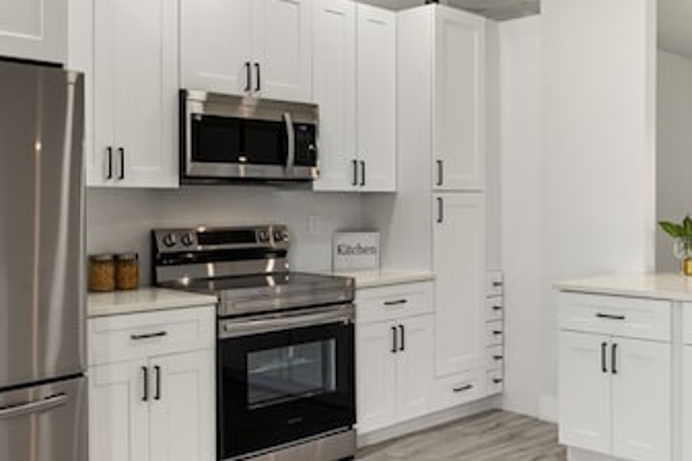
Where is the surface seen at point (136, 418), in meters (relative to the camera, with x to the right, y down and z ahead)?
(-0.82, 0.76, 3.38)

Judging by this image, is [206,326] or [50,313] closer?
[50,313]

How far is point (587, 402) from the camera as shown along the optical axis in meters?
3.73

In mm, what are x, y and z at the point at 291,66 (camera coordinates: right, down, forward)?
(-273, -854, 4195)

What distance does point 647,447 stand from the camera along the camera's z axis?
3.48 metres

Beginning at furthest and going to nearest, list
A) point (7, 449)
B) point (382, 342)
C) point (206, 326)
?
point (382, 342)
point (206, 326)
point (7, 449)

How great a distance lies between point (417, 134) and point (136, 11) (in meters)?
1.69

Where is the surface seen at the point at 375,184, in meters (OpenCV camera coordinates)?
(0.18, -0.27, 4.61)

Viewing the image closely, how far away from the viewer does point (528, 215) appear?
4.79 metres

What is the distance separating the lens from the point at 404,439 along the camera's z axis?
14.5 feet

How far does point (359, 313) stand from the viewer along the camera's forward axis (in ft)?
13.7

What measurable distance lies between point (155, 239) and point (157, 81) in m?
0.78

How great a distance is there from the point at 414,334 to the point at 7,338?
2.18 metres

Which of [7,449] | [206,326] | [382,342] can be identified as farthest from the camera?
[382,342]

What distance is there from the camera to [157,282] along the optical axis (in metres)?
4.03

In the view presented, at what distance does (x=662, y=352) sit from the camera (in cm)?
341

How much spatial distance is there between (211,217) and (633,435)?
2.38 meters

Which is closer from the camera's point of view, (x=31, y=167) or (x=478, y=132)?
(x=31, y=167)

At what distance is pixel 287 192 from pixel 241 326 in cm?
115

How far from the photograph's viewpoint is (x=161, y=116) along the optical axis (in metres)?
3.76

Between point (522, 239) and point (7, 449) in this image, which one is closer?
point (7, 449)

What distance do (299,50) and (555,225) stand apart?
1704 millimetres

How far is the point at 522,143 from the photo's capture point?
482 cm
